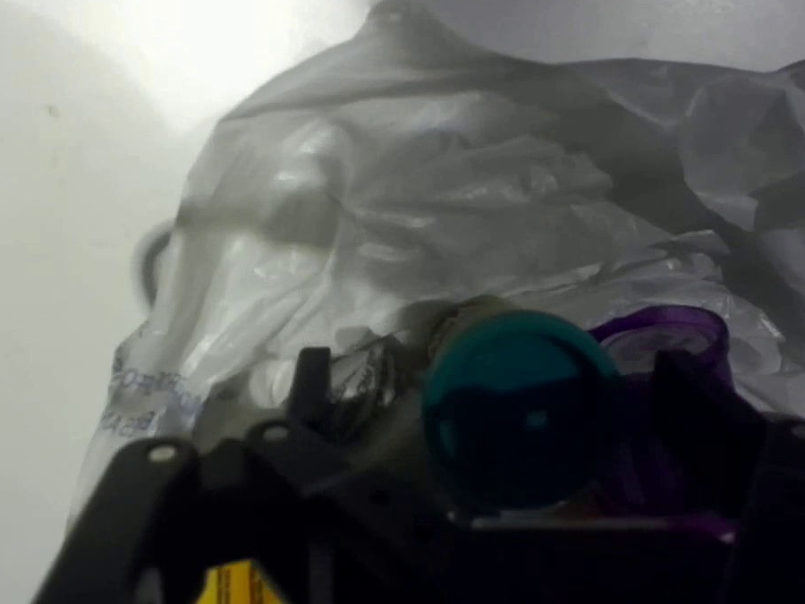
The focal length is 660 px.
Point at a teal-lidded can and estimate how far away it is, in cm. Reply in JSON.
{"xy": [521, 398], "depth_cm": 15.8}
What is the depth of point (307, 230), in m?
0.169
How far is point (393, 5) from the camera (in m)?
0.188
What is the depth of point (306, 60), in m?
0.190
